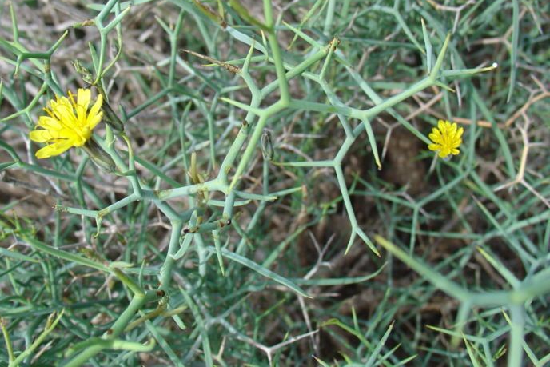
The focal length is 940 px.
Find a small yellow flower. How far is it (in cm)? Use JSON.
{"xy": [66, 123], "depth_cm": 18.1}
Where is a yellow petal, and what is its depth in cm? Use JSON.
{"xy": [53, 149], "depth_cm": 17.9}
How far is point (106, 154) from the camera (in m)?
0.18
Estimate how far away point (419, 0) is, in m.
0.24
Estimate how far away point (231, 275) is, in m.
0.23
